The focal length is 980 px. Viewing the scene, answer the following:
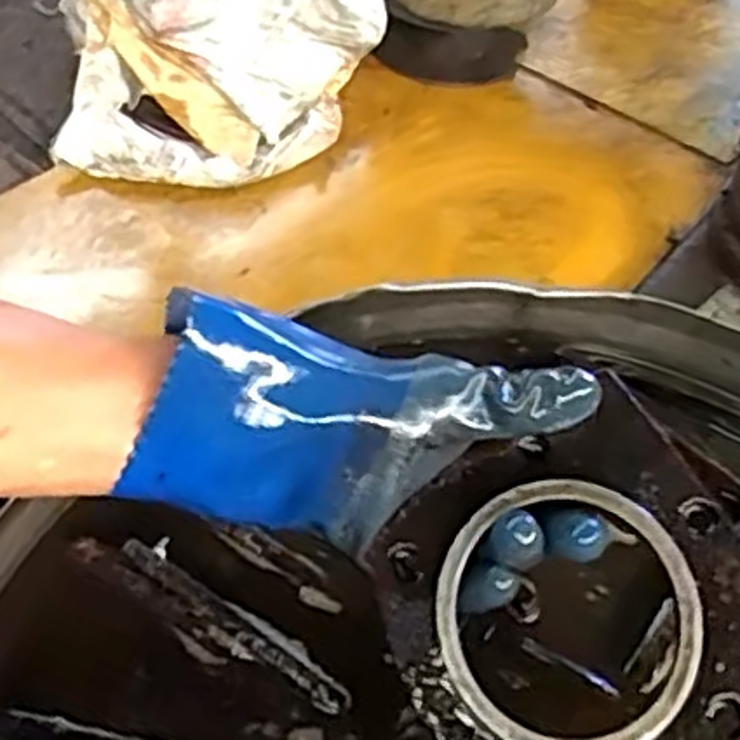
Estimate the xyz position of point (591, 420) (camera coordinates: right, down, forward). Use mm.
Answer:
(99, 20, 445)

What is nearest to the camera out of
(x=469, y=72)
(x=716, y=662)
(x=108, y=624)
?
(x=716, y=662)

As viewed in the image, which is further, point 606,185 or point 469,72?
point 469,72

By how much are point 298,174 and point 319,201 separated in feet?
0.16

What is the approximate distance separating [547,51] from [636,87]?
0.17m

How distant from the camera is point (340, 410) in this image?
43.2 cm

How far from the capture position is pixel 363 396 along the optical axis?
434mm

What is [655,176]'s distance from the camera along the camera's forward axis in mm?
1357

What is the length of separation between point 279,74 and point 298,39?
6.3 cm

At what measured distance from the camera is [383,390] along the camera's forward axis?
1.428ft

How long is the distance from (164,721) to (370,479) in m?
0.15

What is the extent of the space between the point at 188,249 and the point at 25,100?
1.211ft

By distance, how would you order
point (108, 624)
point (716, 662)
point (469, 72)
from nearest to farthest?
point (716, 662) → point (108, 624) → point (469, 72)

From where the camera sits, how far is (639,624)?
53.0 cm

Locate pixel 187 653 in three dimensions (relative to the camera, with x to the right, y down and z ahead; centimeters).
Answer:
(-8.9, 13.5, 51.2)

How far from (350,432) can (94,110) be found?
39.58 inches

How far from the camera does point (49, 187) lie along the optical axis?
1.30m

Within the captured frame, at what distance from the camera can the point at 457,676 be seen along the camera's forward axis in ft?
1.36

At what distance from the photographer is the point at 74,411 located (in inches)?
16.42

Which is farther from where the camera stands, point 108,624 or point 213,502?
point 108,624

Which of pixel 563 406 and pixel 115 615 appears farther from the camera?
pixel 115 615

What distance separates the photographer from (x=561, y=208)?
1.31m

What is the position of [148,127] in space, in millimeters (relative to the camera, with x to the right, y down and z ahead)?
(-307, -338, 1332)
